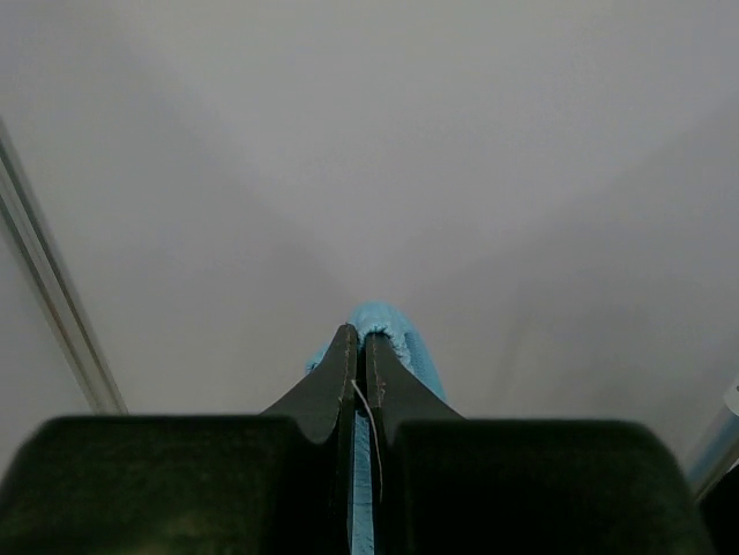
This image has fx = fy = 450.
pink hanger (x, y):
not found
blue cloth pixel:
(387, 330)
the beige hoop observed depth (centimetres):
not in the image
